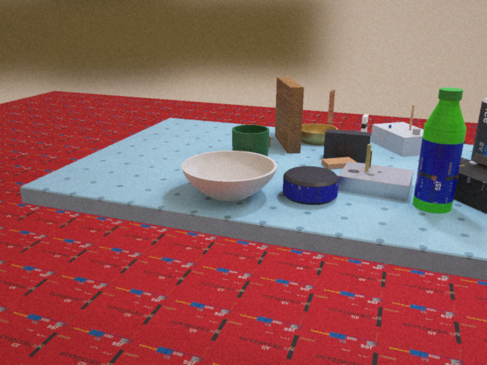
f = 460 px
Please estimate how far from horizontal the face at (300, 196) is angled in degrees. 90
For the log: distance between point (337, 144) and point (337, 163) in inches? 2.1
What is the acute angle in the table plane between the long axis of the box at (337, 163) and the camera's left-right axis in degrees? 14
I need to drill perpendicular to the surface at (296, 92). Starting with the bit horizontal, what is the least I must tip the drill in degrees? 0
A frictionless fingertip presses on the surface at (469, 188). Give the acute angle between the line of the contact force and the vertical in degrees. 90
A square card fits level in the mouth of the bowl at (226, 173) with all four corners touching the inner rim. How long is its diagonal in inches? 5.4
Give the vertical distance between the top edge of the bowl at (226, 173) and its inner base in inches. 1.7
